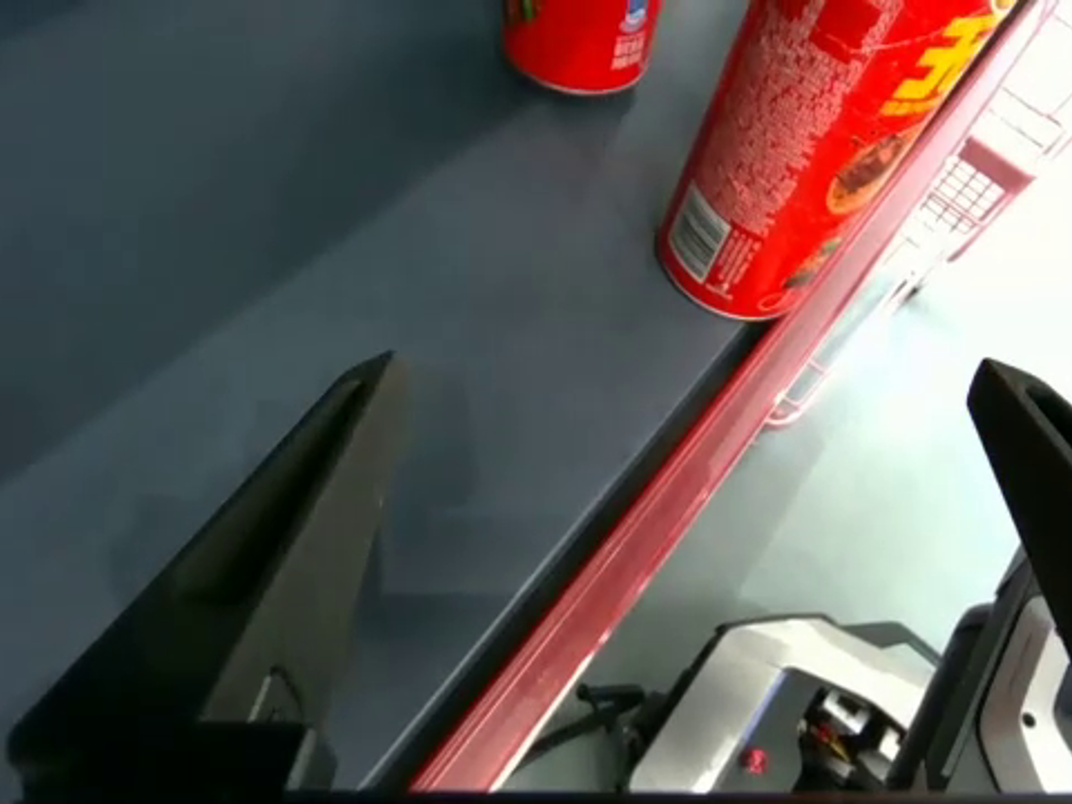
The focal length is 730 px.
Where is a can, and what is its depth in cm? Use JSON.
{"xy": [845, 68], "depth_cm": 20.1}
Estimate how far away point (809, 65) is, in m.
0.205
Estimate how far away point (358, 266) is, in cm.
26.9
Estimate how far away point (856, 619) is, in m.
1.258
